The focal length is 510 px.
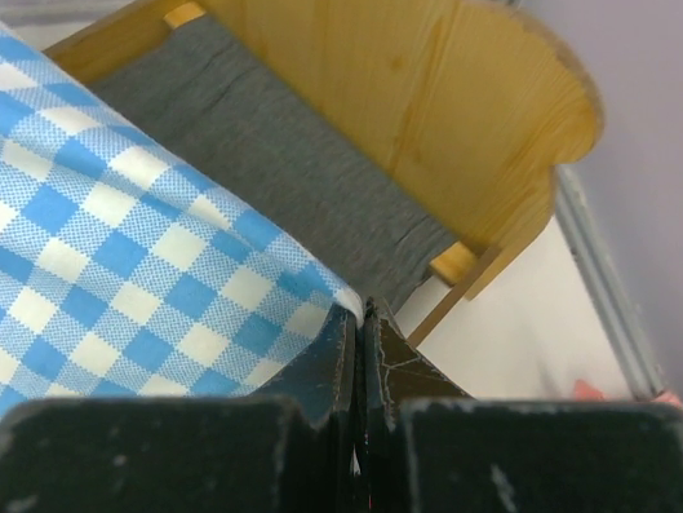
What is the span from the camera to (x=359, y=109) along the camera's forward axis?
0.389m

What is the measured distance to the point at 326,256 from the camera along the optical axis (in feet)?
1.285

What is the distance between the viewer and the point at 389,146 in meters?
0.392

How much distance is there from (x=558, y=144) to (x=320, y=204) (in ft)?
0.631

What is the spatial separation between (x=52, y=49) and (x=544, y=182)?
1.279 feet

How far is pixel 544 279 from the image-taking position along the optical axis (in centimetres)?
47.5

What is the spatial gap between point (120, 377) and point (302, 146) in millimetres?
281

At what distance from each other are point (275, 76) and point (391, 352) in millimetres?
389

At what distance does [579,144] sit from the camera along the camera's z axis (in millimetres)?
261

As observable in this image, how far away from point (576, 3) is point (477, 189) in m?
0.310

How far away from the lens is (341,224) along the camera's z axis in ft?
1.313

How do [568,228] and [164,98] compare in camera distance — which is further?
[568,228]

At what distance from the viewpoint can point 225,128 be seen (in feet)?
1.394

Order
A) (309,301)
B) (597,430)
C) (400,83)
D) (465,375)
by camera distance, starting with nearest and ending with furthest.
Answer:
(597,430) → (309,301) → (400,83) → (465,375)

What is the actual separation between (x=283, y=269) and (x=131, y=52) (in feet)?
1.258

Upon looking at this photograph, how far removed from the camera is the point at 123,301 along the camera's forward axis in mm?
176

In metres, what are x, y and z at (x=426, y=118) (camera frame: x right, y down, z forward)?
(0.058, -0.094, 0.340)

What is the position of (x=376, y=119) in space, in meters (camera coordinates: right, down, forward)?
(0.027, -0.104, 0.382)

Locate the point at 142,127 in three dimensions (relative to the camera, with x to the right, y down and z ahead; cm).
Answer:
(-16.4, -10.7, 42.3)

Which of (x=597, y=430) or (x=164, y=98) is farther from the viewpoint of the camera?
(x=164, y=98)

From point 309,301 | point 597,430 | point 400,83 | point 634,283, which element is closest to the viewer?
point 597,430

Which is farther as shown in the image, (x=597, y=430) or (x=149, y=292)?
(x=149, y=292)

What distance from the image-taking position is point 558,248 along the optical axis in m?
0.490
